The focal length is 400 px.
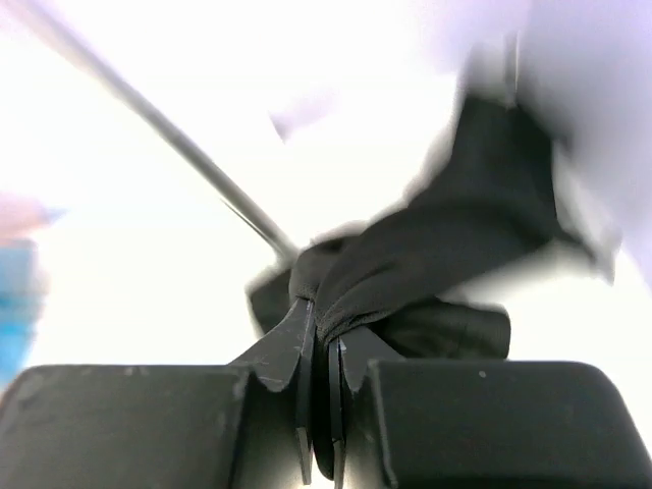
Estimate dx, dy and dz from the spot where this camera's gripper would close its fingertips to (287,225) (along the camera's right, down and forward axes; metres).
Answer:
(-0.040, -0.041, 0.317)

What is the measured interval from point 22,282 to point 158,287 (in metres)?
0.212

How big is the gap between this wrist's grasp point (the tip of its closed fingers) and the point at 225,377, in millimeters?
111

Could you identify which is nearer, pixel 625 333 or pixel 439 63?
pixel 625 333

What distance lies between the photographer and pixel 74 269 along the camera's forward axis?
548 millimetres

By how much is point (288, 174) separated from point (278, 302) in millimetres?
170

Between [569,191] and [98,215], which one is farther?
[98,215]

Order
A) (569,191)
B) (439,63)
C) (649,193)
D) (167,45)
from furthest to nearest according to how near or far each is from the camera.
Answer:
(439,63) → (569,191) → (167,45) → (649,193)

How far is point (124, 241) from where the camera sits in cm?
54.5

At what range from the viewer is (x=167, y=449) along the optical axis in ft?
0.098

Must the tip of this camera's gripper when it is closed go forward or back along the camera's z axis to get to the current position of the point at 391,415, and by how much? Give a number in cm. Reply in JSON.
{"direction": "back", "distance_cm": 11.1}

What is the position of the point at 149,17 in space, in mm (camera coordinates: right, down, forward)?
(-165, -214, 377)

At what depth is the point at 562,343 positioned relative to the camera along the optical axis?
0.366 metres

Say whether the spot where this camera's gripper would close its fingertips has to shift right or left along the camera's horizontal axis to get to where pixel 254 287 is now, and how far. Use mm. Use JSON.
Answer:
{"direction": "left", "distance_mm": 77}

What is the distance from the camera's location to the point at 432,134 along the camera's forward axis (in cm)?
49.0

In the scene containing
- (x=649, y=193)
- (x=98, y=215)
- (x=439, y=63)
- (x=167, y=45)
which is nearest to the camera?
(x=649, y=193)

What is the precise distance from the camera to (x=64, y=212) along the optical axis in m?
0.593

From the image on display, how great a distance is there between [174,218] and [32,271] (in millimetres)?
221

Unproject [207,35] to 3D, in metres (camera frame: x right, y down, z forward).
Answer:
(-0.117, -0.211, 0.404)

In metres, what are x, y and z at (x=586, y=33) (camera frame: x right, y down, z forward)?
(0.242, -0.193, 0.365)

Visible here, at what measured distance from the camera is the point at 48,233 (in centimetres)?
58.9

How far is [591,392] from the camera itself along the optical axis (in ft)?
0.104

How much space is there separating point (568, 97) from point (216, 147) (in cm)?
42.3

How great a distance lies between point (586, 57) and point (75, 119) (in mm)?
540

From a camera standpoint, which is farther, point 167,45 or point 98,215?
point 98,215

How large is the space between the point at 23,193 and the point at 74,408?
2.116 ft

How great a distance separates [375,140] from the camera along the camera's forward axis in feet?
1.667
